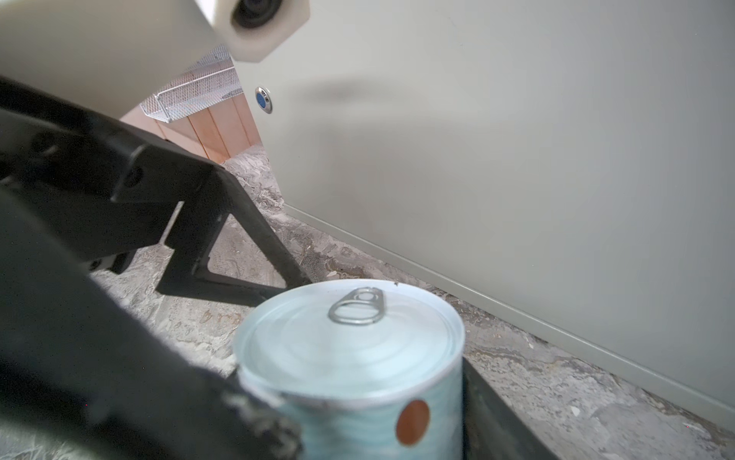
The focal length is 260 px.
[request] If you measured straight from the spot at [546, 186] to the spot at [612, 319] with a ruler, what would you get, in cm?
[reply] about 10.3 centimetres
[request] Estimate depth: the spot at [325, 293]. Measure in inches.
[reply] about 3.9 inches
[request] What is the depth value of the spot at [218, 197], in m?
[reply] about 0.128 metres
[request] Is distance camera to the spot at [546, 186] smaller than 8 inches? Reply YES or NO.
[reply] YES
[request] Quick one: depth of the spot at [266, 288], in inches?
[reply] about 5.3 inches
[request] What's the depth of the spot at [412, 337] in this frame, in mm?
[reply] about 75 millimetres
